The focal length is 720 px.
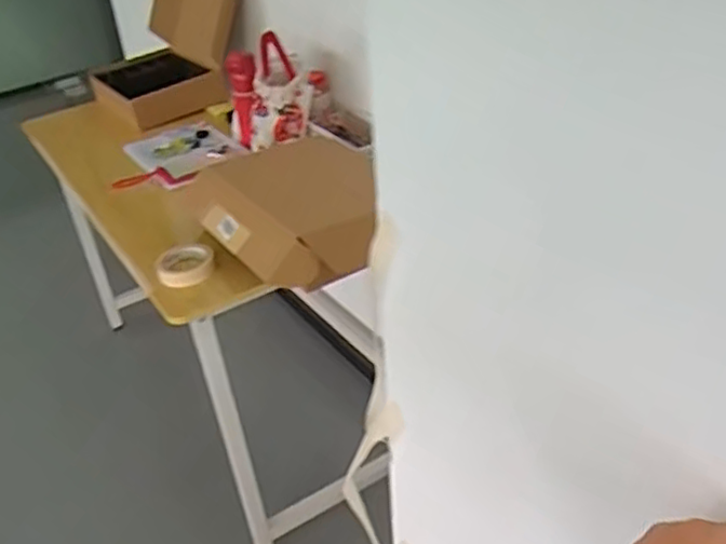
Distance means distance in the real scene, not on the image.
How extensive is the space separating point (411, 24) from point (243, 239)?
2.326ft

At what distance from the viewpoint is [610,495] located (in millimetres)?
575

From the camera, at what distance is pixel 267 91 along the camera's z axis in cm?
146.8

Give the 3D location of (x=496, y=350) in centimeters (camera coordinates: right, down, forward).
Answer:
(11.2, 6.6, 61.3)

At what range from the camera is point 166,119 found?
69.50 inches

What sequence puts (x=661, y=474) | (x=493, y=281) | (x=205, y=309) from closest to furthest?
1. (x=661, y=474)
2. (x=493, y=281)
3. (x=205, y=309)

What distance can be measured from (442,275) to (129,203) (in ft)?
3.573

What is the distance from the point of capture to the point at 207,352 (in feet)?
4.066

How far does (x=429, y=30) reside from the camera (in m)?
0.526

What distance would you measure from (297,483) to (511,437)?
5.532 ft

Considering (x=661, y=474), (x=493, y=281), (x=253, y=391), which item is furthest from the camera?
(x=253, y=391)

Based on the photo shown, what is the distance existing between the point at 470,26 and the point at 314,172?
2.667 feet

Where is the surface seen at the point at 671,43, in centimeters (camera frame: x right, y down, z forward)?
(20.9, -15.5, 49.9)

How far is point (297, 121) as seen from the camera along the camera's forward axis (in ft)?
4.914

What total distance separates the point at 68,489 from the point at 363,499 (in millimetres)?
1044

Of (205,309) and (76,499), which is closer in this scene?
(205,309)

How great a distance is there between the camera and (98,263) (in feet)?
7.207

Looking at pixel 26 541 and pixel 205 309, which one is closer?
pixel 205 309

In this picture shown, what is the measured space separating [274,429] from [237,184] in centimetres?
102.1

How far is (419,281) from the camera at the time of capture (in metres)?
0.617

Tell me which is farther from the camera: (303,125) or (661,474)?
(303,125)

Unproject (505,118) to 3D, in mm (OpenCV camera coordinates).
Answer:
(108, -117, 552)

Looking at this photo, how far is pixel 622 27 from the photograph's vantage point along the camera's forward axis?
509 millimetres
